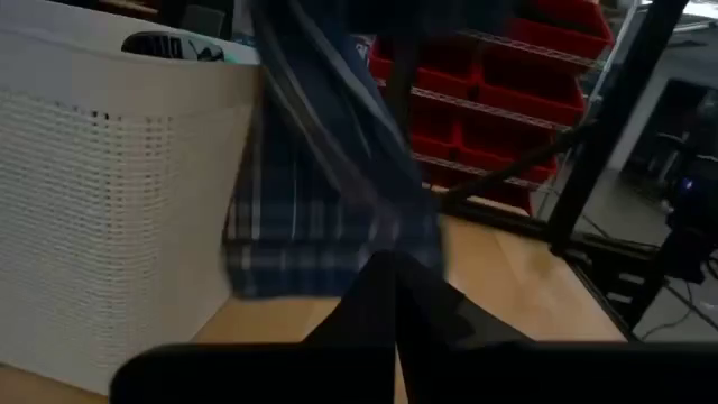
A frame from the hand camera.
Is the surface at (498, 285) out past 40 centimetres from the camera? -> yes
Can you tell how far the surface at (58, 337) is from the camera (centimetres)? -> Maybe 20.3 centimetres.
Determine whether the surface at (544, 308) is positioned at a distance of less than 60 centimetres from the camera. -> yes
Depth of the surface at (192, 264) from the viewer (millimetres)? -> The depth is 235 millimetres.
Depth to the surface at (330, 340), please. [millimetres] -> Roughly 58 millimetres.
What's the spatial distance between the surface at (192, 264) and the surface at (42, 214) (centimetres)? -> That's roughly 8.5 centimetres.
